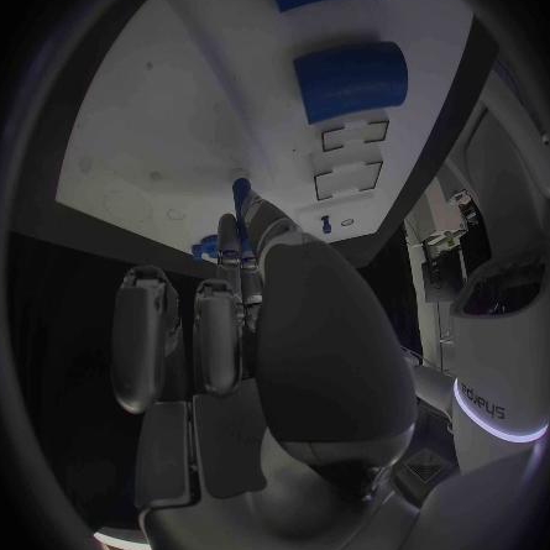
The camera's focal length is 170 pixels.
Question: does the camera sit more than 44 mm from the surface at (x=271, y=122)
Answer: yep

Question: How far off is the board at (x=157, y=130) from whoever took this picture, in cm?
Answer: Around 7.7 cm.

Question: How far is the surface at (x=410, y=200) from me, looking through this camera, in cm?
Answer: I'd say 21.4 cm.

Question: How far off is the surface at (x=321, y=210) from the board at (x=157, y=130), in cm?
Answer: Straight line: 20.0 cm.

